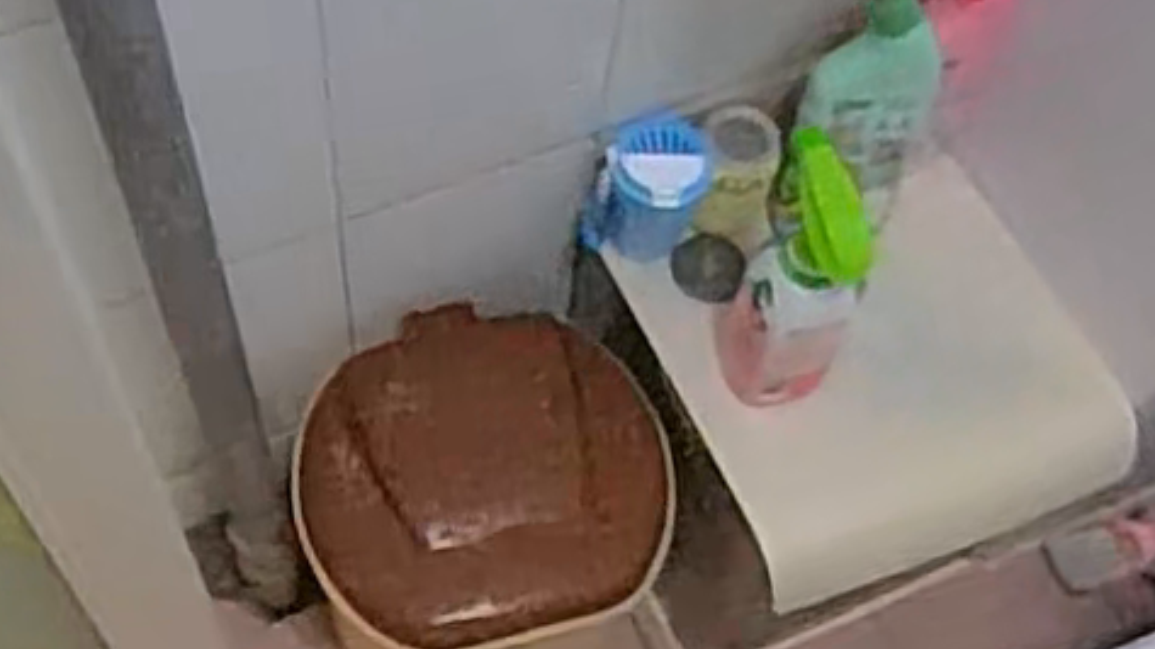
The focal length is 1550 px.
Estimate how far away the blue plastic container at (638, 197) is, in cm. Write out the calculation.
Endpoints: (673, 113), (624, 259)
Real size ≈ 11.5 cm
Size in the image = √((673 − 624)² + (259 − 113)²) = 154 px
Distance from the camera = focal length × real size ÷ size in the image = 1550 × 11.5 ÷ 154 = 115.7 cm
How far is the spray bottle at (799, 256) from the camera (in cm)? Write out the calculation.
Endpoints: (844, 159), (748, 407)
Real size ≈ 18.0 cm
Size in the image = √((844 − 748)² + (407 − 159)²) = 266 px
Distance from the camera = focal length × real size ÷ size in the image = 1550 × 18.0 ÷ 266 = 104.9 cm
